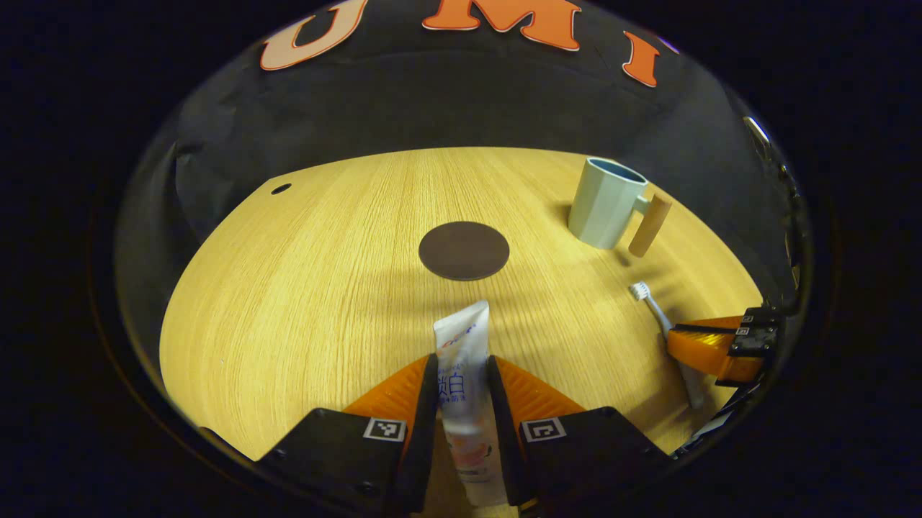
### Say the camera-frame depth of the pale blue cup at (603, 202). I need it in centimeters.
19.6 cm.

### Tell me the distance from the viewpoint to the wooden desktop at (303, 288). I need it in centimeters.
19.9 cm.

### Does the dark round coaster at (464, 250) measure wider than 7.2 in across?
No.

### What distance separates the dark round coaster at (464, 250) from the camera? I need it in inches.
9.4 in.

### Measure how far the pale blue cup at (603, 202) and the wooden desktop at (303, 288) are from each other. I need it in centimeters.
32.6 cm.

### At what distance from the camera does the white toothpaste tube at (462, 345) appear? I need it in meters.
0.128 m.

